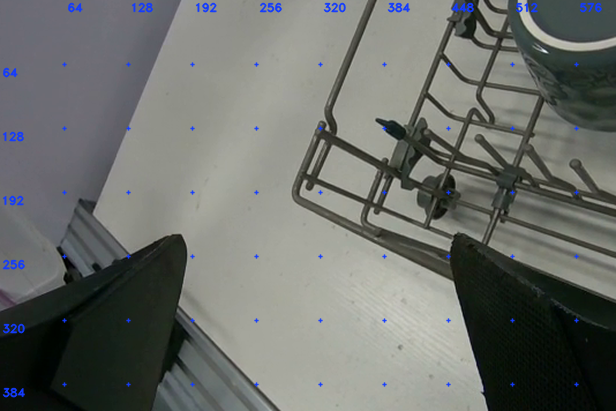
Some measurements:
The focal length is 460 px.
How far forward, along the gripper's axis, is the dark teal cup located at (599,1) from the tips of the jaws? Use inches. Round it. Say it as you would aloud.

four inches

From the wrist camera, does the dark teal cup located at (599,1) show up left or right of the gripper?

right

